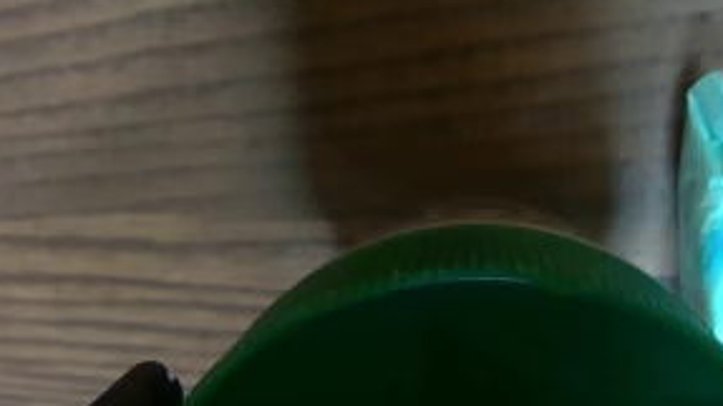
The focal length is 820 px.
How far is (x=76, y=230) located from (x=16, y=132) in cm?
2.4

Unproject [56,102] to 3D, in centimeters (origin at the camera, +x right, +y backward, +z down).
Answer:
(-6.0, -17.1, -2.1)

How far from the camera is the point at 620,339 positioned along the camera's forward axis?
0.226 feet

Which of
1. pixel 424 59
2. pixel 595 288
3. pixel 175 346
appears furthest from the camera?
pixel 175 346

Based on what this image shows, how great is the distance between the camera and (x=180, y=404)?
0.086m

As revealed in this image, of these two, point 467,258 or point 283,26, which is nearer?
point 467,258

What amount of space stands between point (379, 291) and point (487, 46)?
0.087 metres

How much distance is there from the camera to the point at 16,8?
6.42 inches

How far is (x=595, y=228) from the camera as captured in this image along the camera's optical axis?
160 mm

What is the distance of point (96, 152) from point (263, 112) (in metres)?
0.037

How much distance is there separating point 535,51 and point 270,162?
5.7 centimetres

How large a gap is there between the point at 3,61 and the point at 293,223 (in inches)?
2.57

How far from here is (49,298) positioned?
19.5cm

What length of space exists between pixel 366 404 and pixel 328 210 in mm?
98

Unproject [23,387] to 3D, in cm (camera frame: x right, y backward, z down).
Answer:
(-7.9, -21.0, 4.3)

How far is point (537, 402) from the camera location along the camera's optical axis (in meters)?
0.071

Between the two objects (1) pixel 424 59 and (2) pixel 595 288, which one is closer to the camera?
(2) pixel 595 288

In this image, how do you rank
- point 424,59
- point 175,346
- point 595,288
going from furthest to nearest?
point 175,346, point 424,59, point 595,288

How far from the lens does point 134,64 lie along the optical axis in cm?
16.3

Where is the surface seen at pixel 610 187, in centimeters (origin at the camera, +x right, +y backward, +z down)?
(4.9, -15.5, -0.3)

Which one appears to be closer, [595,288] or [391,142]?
[595,288]

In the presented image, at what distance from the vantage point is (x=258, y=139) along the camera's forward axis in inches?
6.53

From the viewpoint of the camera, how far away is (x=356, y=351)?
0.073 metres
